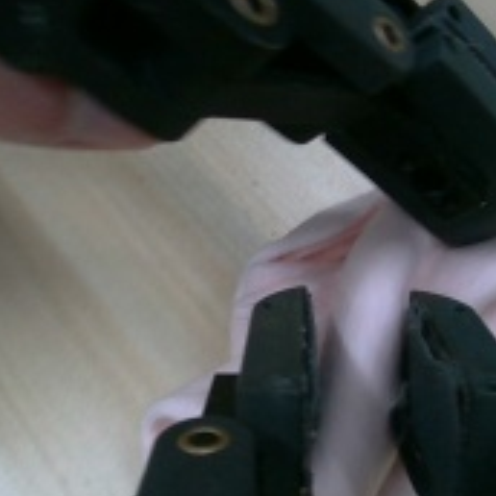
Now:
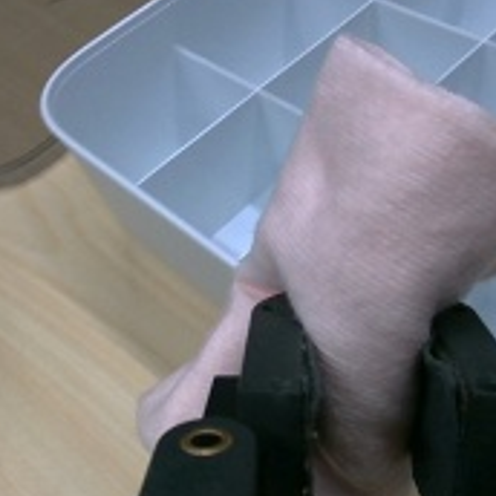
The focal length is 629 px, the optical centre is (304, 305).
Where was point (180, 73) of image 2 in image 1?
out of view
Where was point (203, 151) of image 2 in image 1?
out of view
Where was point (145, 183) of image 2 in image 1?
out of view
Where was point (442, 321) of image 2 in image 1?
on the gripper
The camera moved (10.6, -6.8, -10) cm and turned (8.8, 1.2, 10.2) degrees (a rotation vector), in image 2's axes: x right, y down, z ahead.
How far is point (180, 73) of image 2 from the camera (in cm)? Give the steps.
Same point in image 1: out of view, so can't triangulate
Depth by eye ≈ 30.7 cm
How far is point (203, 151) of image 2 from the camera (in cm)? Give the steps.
Same point in image 1: out of view, so can't triangulate
Depth by eye ≈ 27.1 cm
